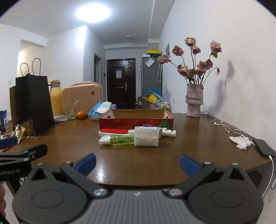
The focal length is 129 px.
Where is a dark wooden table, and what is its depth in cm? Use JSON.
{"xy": [189, 130], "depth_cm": 59.4}
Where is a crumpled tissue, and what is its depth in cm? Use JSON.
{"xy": [241, 141], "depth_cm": 42.2}
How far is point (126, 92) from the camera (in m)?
5.054
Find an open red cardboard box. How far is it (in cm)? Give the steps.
Position in the image: (136, 120)
Endpoints: (98, 119), (173, 119)
Size in pixels = 173 − 98 = 75 px
Physical size ≈ 32.9 cm
Depth = focal length × physical size / size in pixels = 129 × 32.9 / 75 = 56.6 cm
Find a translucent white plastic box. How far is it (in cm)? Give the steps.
Position in the image: (146, 136)
Endpoints: (133, 136), (159, 137)
Size in pixels = √((159 − 133)² + (137 − 136)²) = 26 px
Physical size ≈ 8.6 cm
Depth = focal length × physical size / size in pixels = 129 × 8.6 / 26 = 42.7 cm
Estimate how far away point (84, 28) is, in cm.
240.7
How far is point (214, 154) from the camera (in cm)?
36.2
